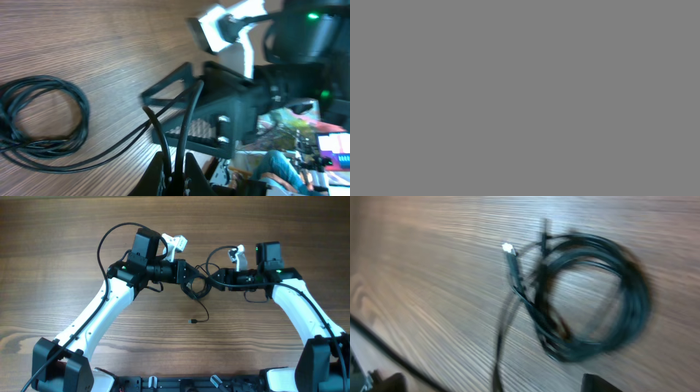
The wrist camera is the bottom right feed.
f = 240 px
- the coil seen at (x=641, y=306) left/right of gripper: right
